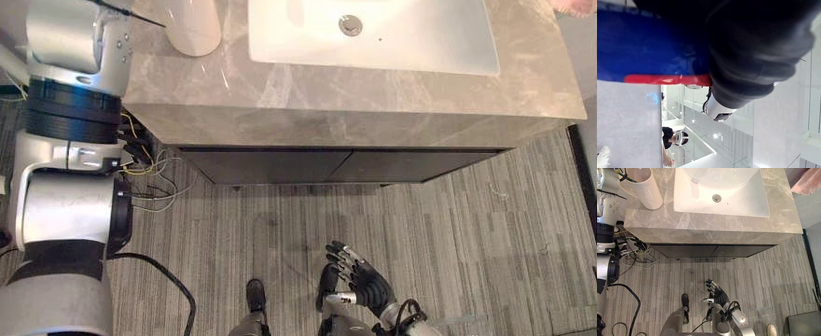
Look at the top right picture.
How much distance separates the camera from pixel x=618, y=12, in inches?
I'd estimate 3.7in.
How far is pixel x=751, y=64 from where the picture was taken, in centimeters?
That's 7.5cm.
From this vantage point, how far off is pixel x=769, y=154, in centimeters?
Maybe 107.4cm.
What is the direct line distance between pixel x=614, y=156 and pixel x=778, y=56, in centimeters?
~47.8cm
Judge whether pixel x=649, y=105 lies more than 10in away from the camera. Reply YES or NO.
YES
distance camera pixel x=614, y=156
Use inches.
It's 12.5in away.
